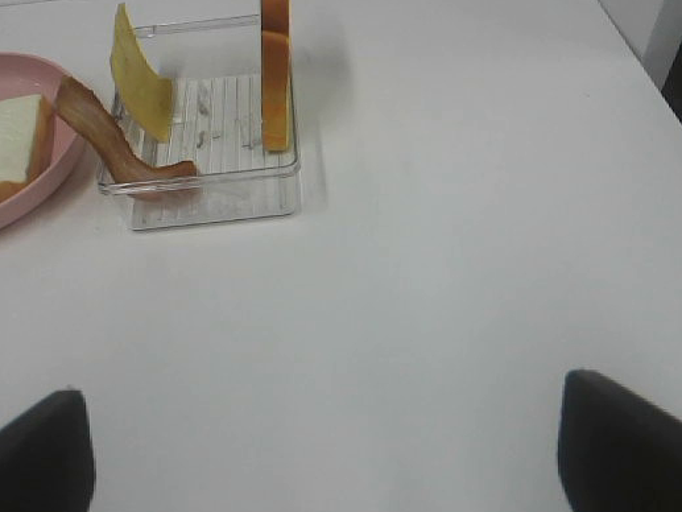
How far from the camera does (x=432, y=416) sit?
0.362m

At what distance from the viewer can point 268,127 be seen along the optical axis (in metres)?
0.482

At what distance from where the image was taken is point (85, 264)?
44.2 centimetres

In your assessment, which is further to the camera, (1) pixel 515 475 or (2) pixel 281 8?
(2) pixel 281 8

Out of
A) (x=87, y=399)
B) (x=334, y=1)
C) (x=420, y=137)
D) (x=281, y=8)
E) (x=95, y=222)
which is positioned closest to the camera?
(x=87, y=399)

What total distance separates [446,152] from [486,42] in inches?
5.66

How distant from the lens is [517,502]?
33.1 cm

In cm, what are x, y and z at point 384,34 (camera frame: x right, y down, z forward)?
(3.9, -19.9, 59.6)

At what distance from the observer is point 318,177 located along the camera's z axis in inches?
19.10

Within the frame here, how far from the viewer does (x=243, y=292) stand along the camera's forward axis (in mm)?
422

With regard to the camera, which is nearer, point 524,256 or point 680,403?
point 680,403

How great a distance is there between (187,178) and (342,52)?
0.221 metres

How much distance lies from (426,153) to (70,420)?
16.36 inches

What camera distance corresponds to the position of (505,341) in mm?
390

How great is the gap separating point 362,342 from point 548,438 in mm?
113

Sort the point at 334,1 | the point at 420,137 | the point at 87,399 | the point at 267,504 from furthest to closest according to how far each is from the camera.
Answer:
the point at 334,1, the point at 420,137, the point at 87,399, the point at 267,504

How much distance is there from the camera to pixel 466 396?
0.369 meters

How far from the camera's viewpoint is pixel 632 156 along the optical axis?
1.582 feet

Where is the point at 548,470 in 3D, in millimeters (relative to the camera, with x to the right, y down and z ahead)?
(104, 108, 341)

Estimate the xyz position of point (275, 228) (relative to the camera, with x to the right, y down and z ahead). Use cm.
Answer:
(-4.6, -1.9, 45.5)

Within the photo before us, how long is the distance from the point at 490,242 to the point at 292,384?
6.39 inches

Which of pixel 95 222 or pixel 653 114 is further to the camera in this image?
pixel 653 114
